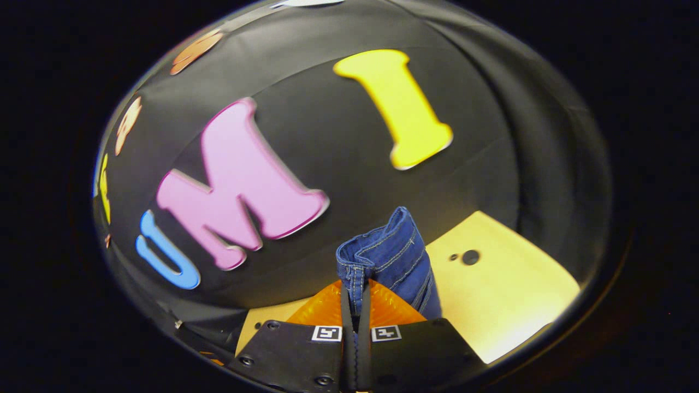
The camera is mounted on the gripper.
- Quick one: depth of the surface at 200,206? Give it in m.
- 0.287 meters
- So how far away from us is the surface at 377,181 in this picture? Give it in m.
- 0.345 meters
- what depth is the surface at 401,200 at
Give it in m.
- 0.371 meters
